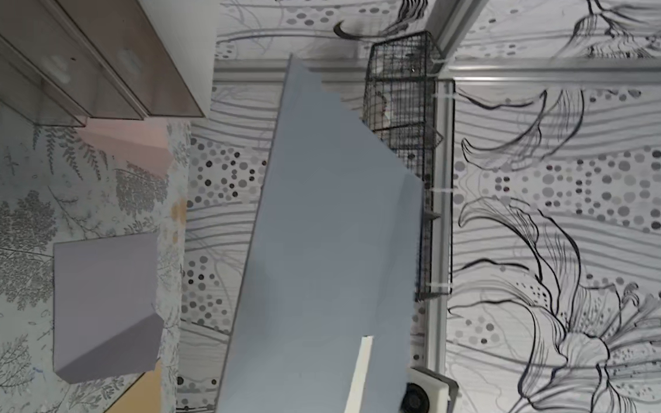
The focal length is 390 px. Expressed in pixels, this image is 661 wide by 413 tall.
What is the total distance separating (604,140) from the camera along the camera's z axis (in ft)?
2.54

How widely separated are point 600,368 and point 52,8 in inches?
34.43

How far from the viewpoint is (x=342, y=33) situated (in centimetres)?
66.7

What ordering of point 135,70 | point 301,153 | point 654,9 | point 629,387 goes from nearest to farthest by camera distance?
point 301,153, point 135,70, point 654,9, point 629,387

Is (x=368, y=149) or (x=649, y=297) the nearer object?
(x=368, y=149)

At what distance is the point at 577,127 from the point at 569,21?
0.19 m

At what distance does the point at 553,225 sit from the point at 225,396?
0.77m

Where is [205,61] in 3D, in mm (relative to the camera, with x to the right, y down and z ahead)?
(-96, -102, 295)

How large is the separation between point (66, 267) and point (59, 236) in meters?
0.03

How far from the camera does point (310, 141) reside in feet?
0.37

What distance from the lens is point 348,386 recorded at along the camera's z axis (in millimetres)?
156

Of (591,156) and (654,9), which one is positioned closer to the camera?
(654,9)

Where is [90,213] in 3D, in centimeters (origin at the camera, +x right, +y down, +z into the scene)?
(-24.7, 0.6, 37.3)

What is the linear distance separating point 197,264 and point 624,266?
74.8cm

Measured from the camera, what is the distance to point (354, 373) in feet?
0.52

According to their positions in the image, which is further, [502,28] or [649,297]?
[649,297]

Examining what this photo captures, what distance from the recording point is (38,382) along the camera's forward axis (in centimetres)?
29.6

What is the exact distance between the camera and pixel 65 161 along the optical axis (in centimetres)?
33.6

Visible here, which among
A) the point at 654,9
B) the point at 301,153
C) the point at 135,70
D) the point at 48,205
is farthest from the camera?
the point at 654,9

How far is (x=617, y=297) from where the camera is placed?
742 mm

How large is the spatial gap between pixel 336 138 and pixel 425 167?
62.2 cm

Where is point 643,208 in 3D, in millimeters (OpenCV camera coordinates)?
(520, 8, 760)

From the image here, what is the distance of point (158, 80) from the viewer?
0.823ft
